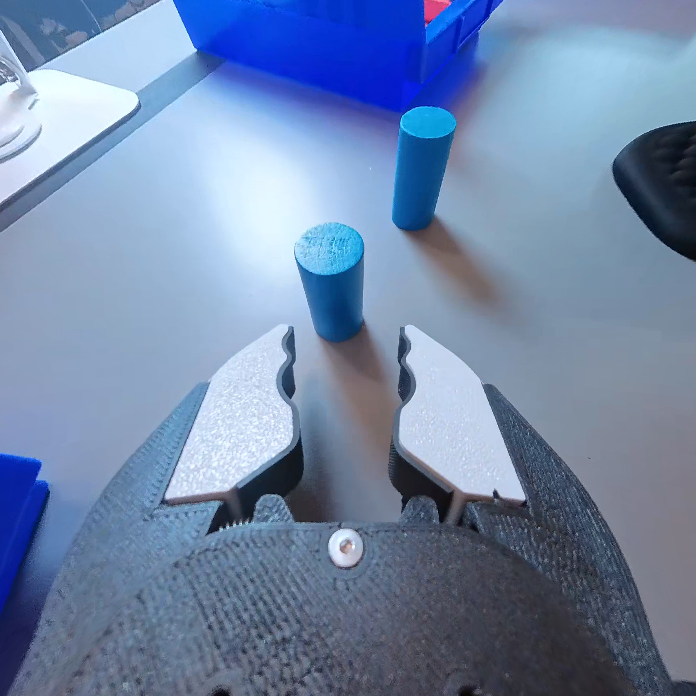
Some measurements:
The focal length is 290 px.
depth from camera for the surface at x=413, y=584 45 millimeters
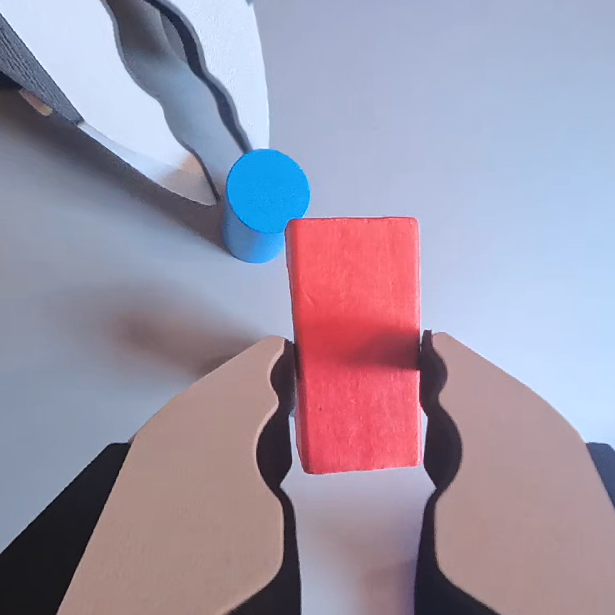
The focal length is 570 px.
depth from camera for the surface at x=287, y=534 75 millimeters
